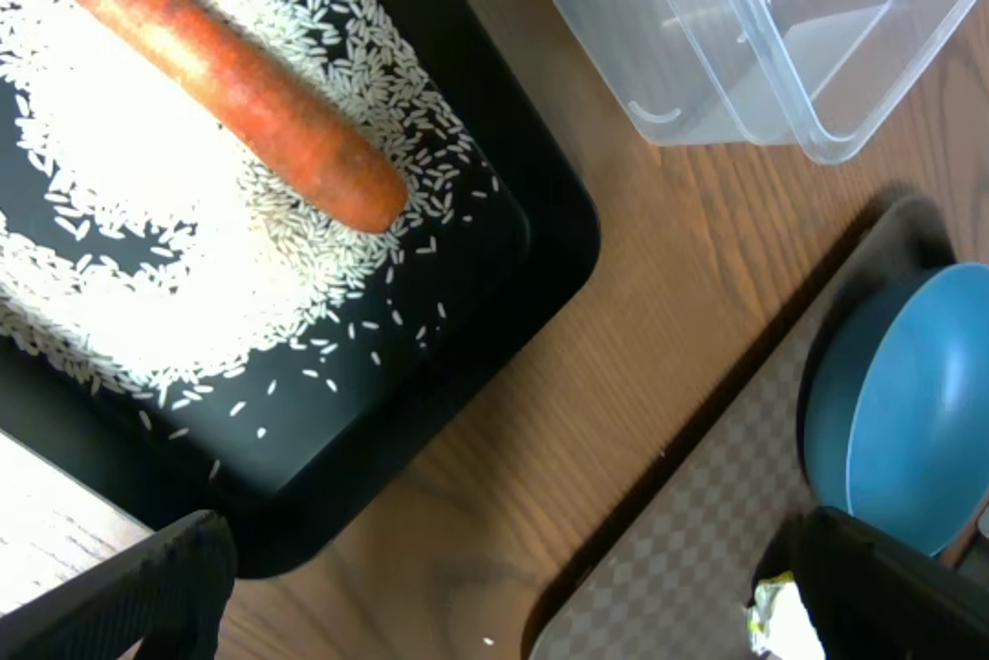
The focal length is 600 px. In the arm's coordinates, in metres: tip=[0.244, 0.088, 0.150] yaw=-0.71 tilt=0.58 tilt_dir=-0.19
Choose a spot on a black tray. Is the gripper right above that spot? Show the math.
Black tray: at (301, 477)
Where the gripper would land: (313, 352)
Error right in the picture ≈ -0.008 m
Error up in the picture ≈ -0.049 m
Picture right, in the arm's axes = (cos(yaw), sin(yaw)) = (cos(-0.71), sin(-0.71)) = (0.758, -0.652)
Picture up, in the arm's axes = (-sin(yaw), cos(yaw)) = (0.652, 0.758)
Move = error right × picture right + error up × picture up = -0.008 × (0.758, -0.652) + (-0.049) × (0.652, 0.758) = (-0.038, -0.032) m
Goal = tip + move = (0.244, 0.088) + (-0.038, -0.032) = (0.206, 0.056) m
Length of the move = √((-0.038)² + (-0.032)²) = 0.050 m
Lined up (within 0.02 m)? 0.050 ≥ 0.02, so no
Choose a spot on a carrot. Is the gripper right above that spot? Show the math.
Carrot: at (297, 134)
Where the gripper would land: (313, 352)
Error right in the picture ≈ -0.007 m
Error up in the picture ≈ 0.077 m
Picture right, in the arm's axes = (cos(yaw), sin(yaw)) = (cos(-0.71), sin(-0.71)) = (0.758, -0.652)
Picture up, in the arm's axes = (-sin(yaw), cos(yaw)) = (0.652, 0.758)
Move = error right × picture right + error up × picture up = -0.007 × (0.758, -0.652) + 0.077 × (0.652, 0.758) = (0.045, 0.063) m
Goal = tip + move = (0.244, 0.088) + (0.045, 0.063) = (0.289, 0.151) m
Length of the move = √(0.045² + 0.063²) = 0.077 m
Lined up (within 0.02 m)? 0.077 ≥ 0.02, so no
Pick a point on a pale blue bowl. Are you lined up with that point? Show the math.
Pale blue bowl: at (920, 374)
Where the gripper would land: (313, 352)
Error right in the picture ≈ 0.414 m
Error up in the picture ≈ -0.055 m
Picture right, in the arm's axes = (cos(yaw), sin(yaw)) = (cos(-0.71), sin(-0.71)) = (0.758, -0.652)
Picture up, in the arm's axes = (-sin(yaw), cos(yaw)) = (0.652, 0.758)
Move = error right × picture right + error up × picture up = 0.414 × (0.758, -0.652) + (-0.055) × (0.652, 0.758) = (0.278, -0.312) m
Goal = tip + move = (0.244, 0.088) + (0.278, -0.312) = (0.522, -0.224) m
Length of the move = √(0.278² + (-0.312)²) = 0.418 m
Lined up (within 0.02 m)? 0.418 ≥ 0.02, so no
